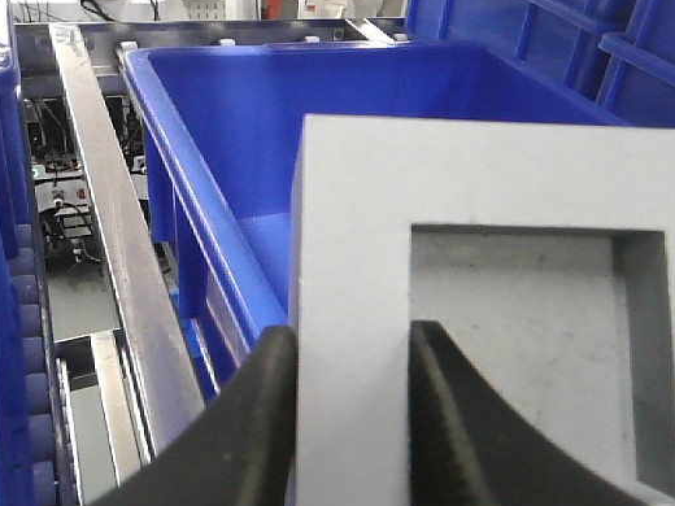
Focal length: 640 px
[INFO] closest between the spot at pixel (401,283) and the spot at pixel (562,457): spot at pixel (562,457)
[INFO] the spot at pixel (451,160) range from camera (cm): 12
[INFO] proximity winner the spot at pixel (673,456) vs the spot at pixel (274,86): spot at pixel (673,456)
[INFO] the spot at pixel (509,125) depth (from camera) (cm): 12
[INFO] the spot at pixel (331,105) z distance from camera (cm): 59
